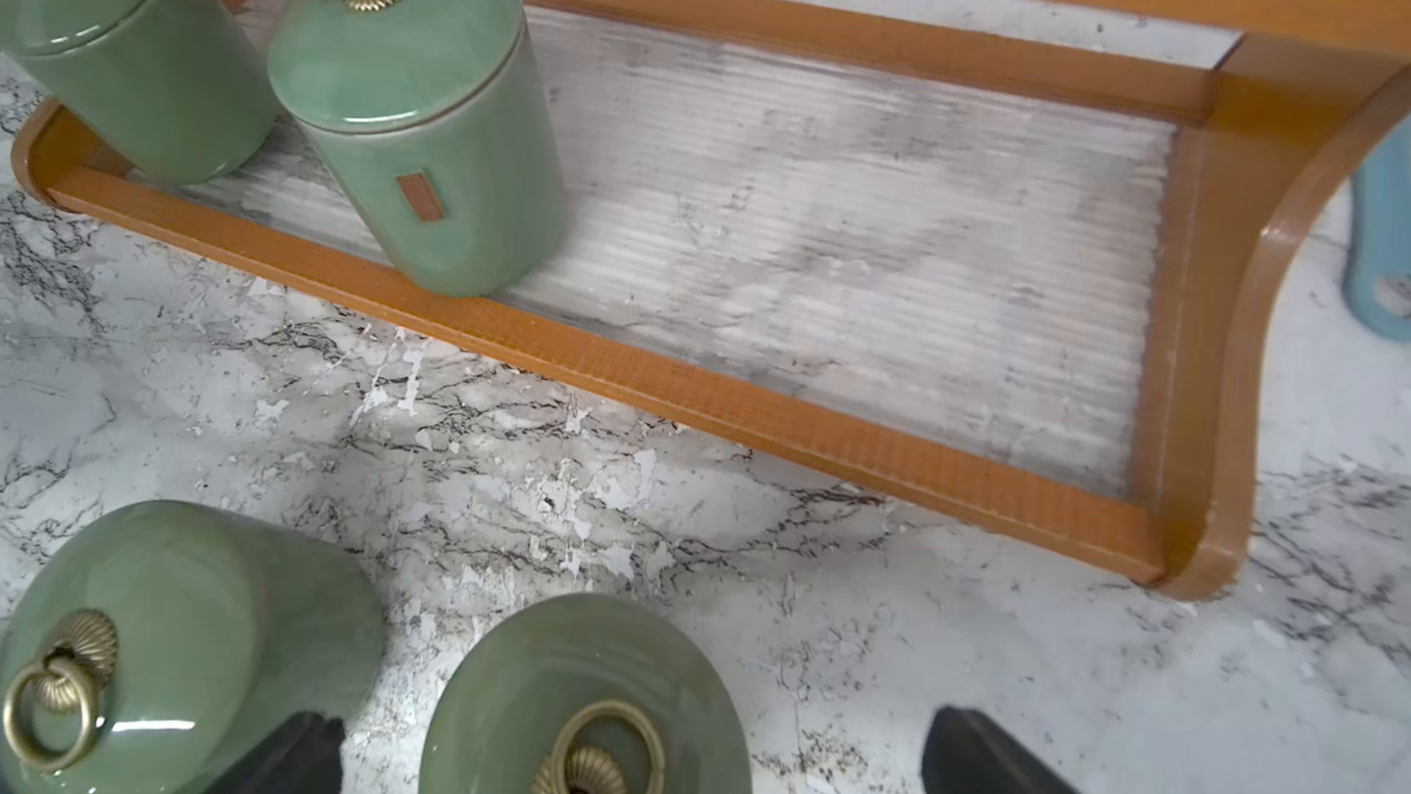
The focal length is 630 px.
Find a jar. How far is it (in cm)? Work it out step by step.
Position in the image: (585, 701)
Edge pixels: (419, 777), (749, 777)
Apparent size = 749 − 419 = 330 px
Real size ≈ 7.1 cm
Depth = focal length × real size ÷ apparent size = 630 × 7.1 ÷ 330 = 13.6 cm
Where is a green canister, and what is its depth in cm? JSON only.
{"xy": [105, 16], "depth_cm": 21.8}
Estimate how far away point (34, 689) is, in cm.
14.8
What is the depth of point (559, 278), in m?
0.269
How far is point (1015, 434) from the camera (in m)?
0.223
